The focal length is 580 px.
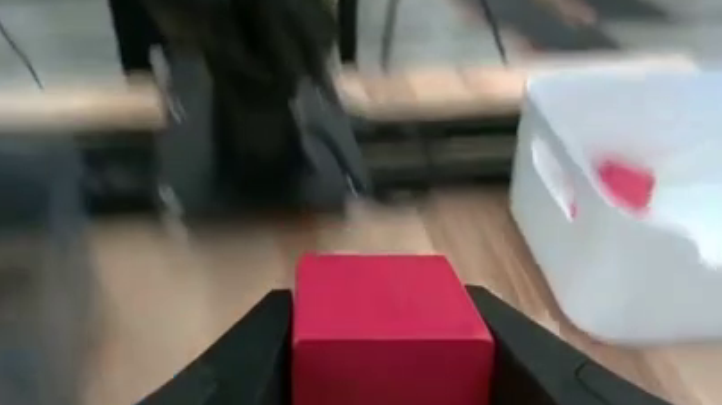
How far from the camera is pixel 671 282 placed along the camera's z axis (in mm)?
262

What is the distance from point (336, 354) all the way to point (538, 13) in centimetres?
315.6

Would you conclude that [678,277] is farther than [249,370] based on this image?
Yes

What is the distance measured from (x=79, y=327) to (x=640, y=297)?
0.249 meters

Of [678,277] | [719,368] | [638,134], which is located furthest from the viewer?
[638,134]

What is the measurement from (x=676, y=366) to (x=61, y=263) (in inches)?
10.90

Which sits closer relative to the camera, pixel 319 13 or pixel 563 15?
pixel 319 13

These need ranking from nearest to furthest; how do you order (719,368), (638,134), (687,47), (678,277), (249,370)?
1. (249,370)
2. (678,277)
3. (719,368)
4. (638,134)
5. (687,47)

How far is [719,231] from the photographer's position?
1.197ft

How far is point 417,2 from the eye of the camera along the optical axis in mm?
2983

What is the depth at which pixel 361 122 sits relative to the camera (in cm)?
40.8

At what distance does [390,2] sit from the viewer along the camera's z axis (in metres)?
2.961

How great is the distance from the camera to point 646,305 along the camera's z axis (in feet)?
0.890

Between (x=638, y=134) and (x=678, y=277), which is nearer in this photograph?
(x=678, y=277)

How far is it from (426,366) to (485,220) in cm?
28.7

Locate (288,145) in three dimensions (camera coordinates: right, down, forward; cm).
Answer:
(-4.3, -3.3, 33.7)

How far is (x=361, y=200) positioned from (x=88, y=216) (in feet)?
0.538

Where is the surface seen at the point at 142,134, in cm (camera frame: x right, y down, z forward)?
(-14.7, -4.6, 38.0)

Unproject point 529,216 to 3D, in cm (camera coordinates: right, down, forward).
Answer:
(9.2, 0.8, 33.1)

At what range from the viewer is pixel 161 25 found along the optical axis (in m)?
0.295

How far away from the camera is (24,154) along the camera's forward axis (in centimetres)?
26.8

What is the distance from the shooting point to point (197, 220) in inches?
13.48

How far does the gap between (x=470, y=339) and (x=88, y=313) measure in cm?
23.9
